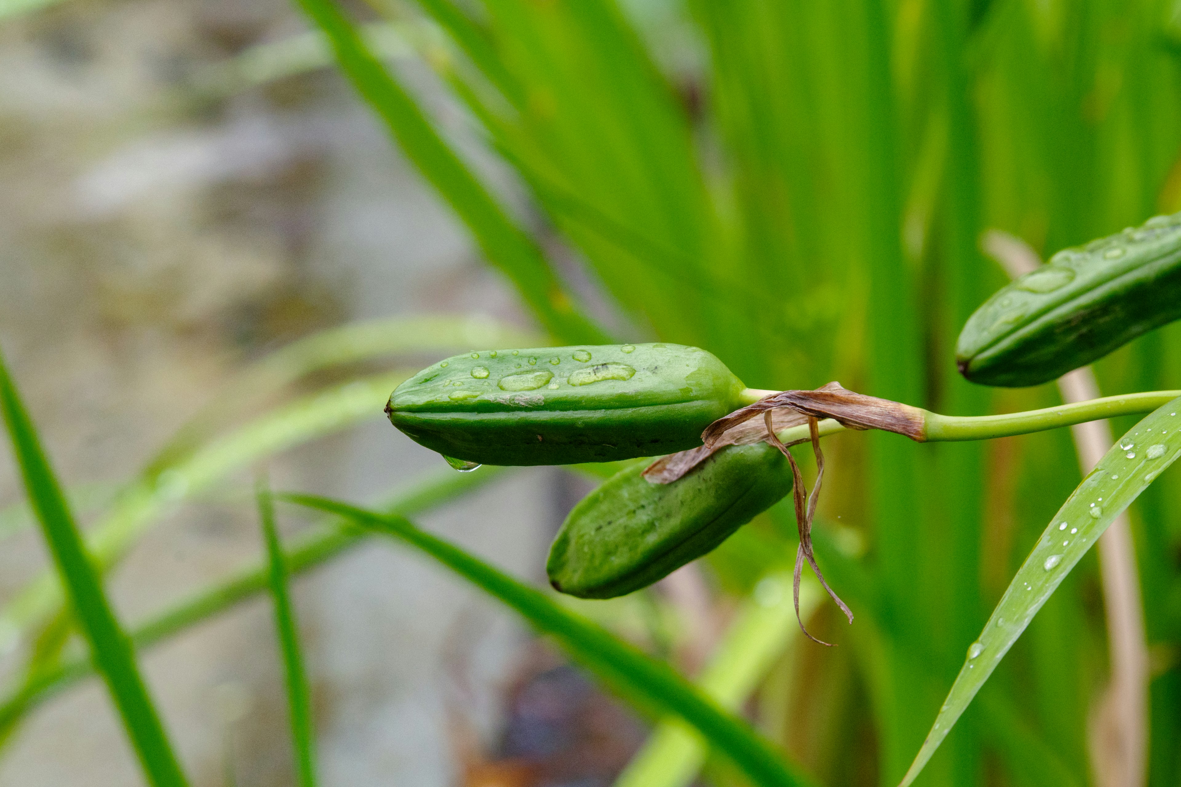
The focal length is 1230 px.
What's the straight distance from the dried brown flower remnant at pixel <788, 418> over to the spot at <571, 578> in centimeters? Return JSON.
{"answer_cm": 4.1}

What's the straight distance from the spot at <1059, 345> over to the spot at <618, 395> in centimeters? Return JSON.
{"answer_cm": 6.4}

the depth at the dried brown flower remnant at pixel <788, 418> in centimeters? Return JSON.
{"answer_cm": 18.5}

In this picture, how far from the camera is the spot at <1059, 345> in centimeters? Return JSON.
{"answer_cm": 17.6}

I want to know how far the spot at <625, 445> is from the camera. [centimeters] Return JSON.
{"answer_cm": 16.7}

I'd like the distance from the camera to the spot at <618, 395>. [centimeters] Return JSON.
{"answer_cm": 16.7}

depth from camera for the spot at <571, 578>
[centimeters] Return JSON.
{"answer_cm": 18.8}

